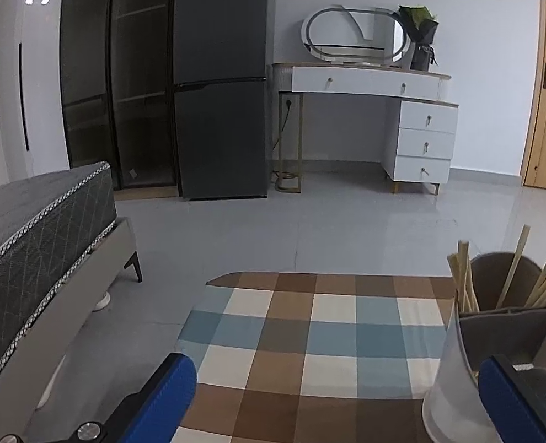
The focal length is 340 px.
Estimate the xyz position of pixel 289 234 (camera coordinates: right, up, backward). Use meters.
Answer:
(0.072, -0.058, -1.462)

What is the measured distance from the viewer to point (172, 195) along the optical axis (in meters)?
1.96

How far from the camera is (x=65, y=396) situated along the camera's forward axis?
0.70 m

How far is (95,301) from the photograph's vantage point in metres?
0.86

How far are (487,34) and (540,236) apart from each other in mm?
1448

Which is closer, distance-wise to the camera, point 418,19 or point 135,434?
point 135,434

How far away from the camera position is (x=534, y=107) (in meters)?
1.89

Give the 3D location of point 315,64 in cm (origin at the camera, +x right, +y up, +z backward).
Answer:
(18.1, 79.8, -158.8)

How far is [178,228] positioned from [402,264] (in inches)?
39.76

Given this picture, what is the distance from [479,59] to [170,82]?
195.2 cm

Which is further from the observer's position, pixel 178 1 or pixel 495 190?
pixel 495 190

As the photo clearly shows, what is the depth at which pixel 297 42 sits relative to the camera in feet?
6.38

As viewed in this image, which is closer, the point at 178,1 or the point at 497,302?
the point at 497,302

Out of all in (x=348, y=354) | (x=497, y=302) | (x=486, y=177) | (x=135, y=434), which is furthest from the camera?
(x=486, y=177)

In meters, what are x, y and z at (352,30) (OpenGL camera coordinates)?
(0.429, 1.209, -1.841)

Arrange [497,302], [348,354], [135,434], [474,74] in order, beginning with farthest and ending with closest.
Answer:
1. [474,74]
2. [348,354]
3. [497,302]
4. [135,434]

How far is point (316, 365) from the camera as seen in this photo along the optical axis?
0.37 metres

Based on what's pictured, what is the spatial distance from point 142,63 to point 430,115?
159.0 centimetres

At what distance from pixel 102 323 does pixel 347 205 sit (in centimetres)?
128.0

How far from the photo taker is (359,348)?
39.2 cm

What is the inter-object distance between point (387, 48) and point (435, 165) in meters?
0.82

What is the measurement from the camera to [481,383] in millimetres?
86

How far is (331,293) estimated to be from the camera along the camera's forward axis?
50.1cm
